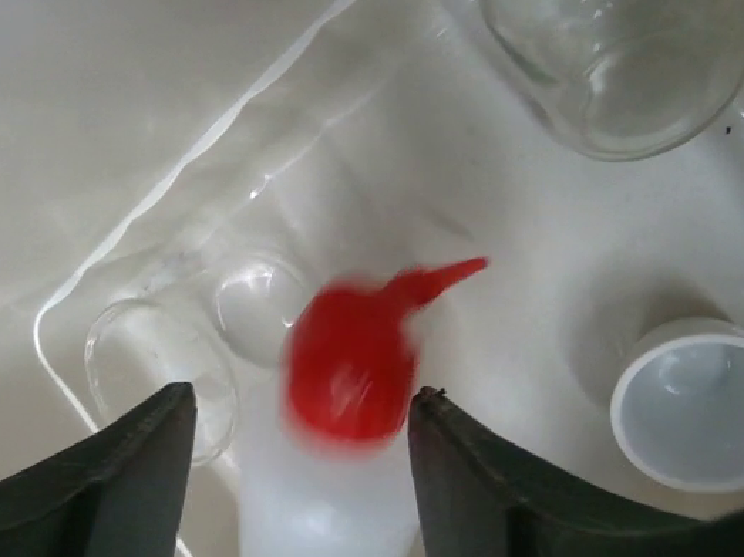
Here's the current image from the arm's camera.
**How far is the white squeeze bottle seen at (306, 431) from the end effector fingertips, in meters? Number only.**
0.008

